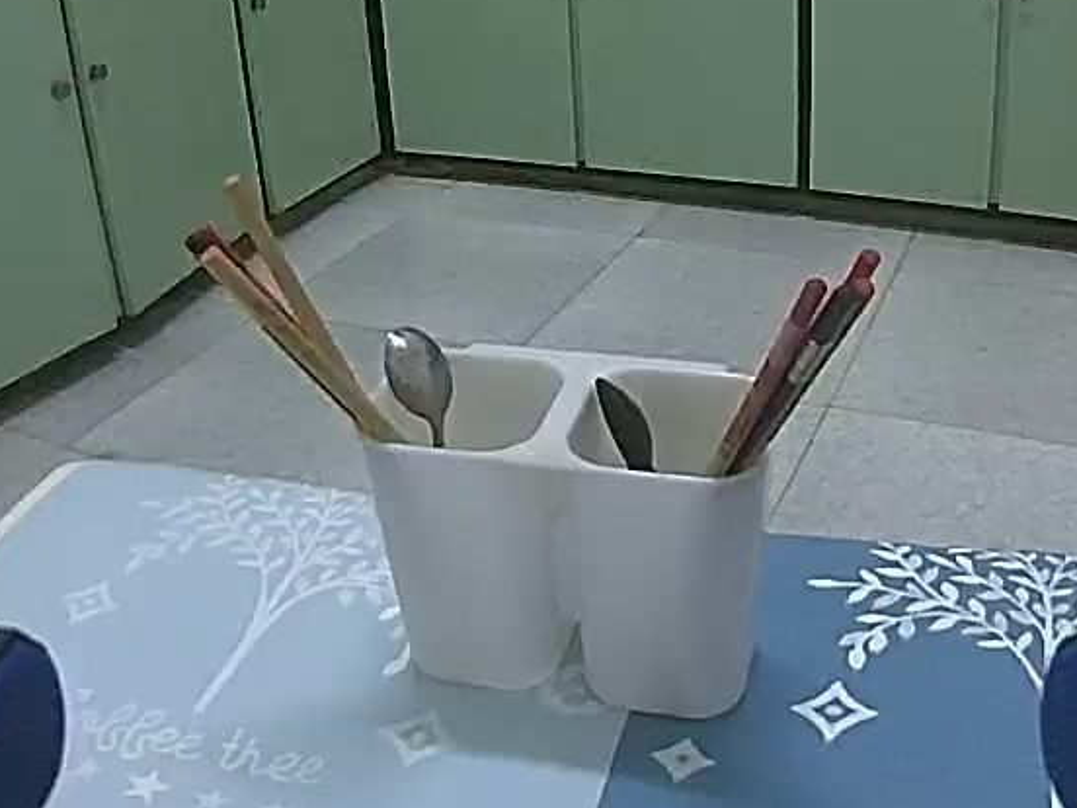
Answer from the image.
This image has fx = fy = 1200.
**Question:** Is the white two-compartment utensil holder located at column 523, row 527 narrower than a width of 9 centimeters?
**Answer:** No

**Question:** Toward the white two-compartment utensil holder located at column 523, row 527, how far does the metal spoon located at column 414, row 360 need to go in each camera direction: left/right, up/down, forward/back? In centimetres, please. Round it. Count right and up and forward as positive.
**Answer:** (4, -6, -4)

